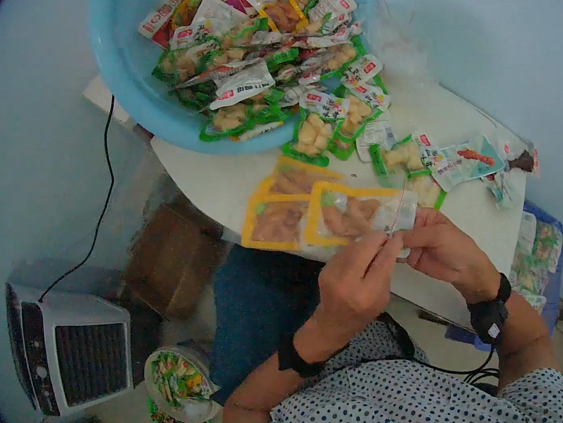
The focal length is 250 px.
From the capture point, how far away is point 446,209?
0.332 m

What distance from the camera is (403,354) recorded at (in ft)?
1.185

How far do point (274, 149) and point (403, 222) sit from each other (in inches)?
9.06

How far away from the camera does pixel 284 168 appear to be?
38.5cm

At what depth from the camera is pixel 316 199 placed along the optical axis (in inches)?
12.67

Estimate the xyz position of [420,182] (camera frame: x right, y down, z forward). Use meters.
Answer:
(0.225, -0.048, 0.356)

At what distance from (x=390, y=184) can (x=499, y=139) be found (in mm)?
291

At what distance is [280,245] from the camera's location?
1.127 feet

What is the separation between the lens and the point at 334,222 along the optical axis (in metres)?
0.302

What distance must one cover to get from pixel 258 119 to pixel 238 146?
2.75 inches

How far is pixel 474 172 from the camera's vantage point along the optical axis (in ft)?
1.105

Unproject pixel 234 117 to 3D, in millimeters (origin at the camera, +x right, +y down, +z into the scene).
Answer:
(-65, -123, 309)

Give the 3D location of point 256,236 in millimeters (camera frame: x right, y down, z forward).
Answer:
(-37, 36, 356)

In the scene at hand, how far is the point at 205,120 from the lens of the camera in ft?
1.033

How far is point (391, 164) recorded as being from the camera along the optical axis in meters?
0.357

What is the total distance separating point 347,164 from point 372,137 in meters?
0.067

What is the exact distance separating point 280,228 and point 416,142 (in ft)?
0.893
